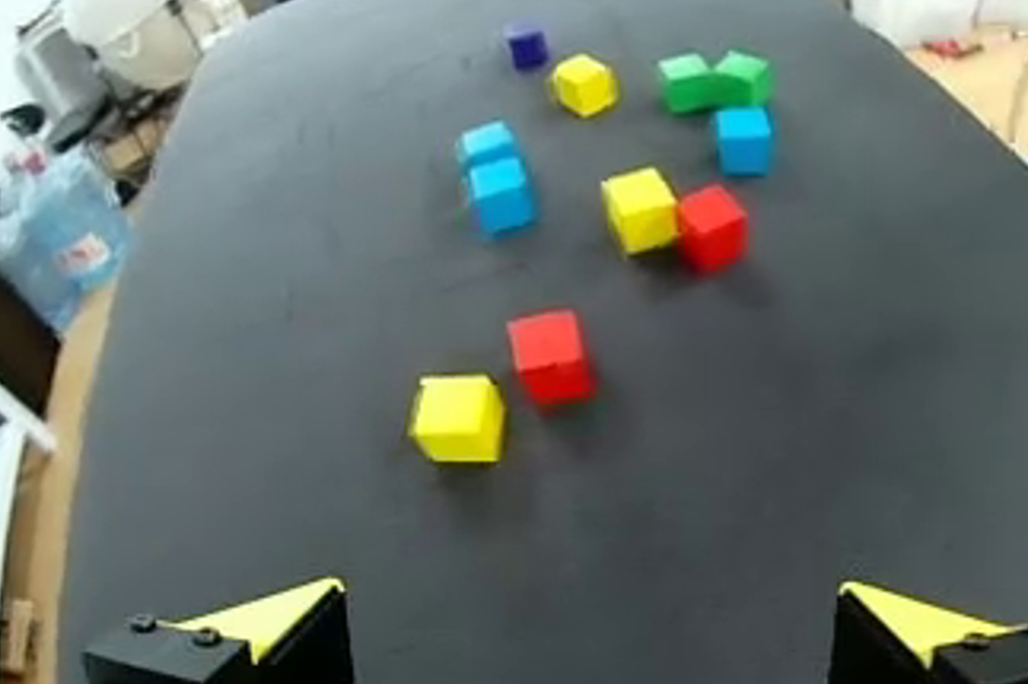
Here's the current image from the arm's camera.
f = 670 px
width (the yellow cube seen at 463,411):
41 mm
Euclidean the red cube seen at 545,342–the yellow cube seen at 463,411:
51 mm
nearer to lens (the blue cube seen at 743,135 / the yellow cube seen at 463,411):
the yellow cube
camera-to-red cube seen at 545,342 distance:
316 mm
